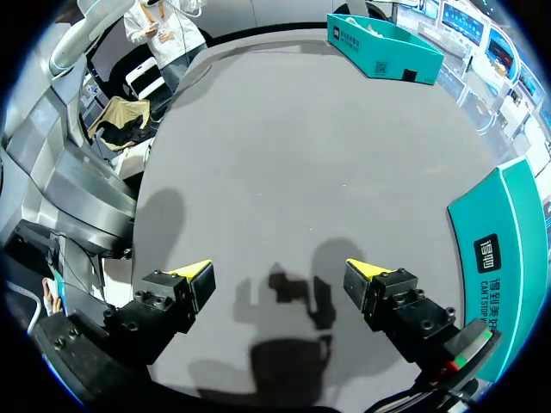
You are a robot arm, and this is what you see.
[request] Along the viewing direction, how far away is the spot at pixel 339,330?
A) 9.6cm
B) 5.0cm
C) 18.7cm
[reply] C) 18.7cm
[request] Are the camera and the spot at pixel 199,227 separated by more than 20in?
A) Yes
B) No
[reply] B) No
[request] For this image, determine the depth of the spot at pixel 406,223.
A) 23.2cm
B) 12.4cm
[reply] A) 23.2cm
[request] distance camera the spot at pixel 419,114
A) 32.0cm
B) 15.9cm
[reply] A) 32.0cm
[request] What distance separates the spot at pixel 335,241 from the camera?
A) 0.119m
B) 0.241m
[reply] B) 0.241m
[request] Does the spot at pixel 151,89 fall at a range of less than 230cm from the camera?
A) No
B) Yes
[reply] B) Yes
